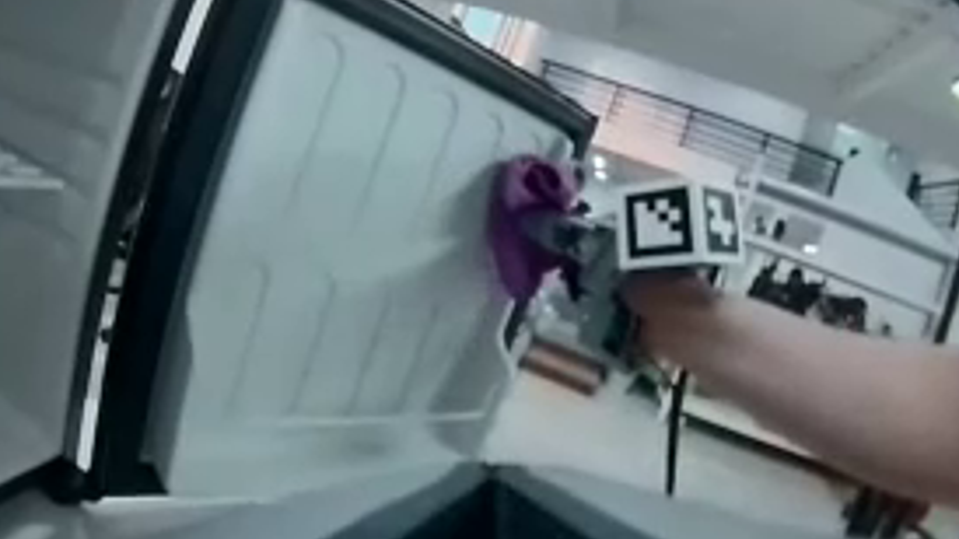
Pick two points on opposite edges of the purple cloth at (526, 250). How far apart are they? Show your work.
Physical size ≈ 13.8 cm
Endpoints: (521, 303), (537, 160)
Size in pixels = √((537 - 521)² + (303 - 160)²) = 144 px
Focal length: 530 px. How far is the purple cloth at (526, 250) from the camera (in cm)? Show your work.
Distance from the camera = focal length · physical size / size in pixels = 530 · 13.8 / 144 = 50.8 cm
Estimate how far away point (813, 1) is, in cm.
269.4
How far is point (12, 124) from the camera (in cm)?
32.0
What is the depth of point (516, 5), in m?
3.992
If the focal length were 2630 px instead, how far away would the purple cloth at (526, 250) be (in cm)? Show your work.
Distance from the camera = focal length · physical size / size in pixels = 2630 · 13.8 / 144 = 252.0 cm
